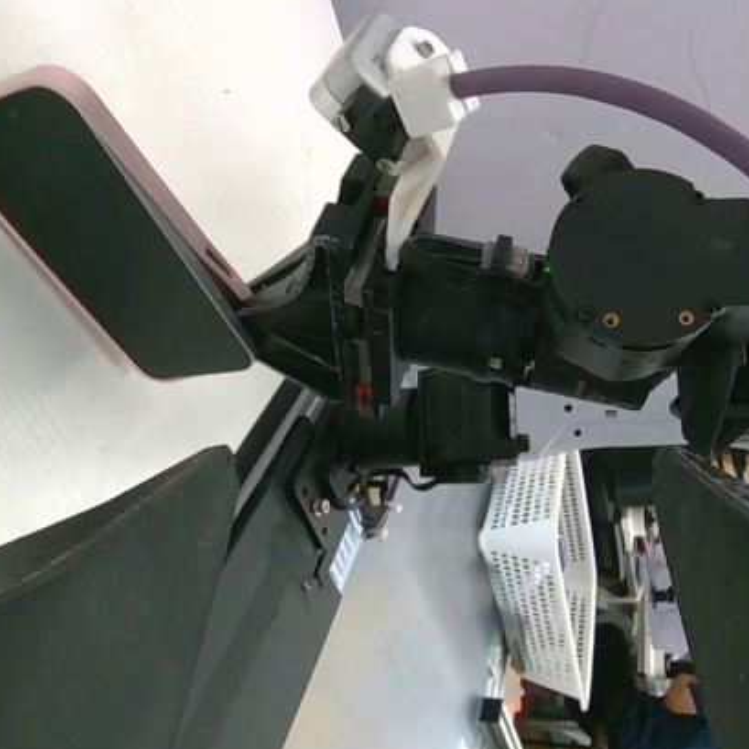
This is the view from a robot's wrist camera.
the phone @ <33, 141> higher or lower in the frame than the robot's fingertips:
higher
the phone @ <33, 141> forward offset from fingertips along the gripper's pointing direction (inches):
6
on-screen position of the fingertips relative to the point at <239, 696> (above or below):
above
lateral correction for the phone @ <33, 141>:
left
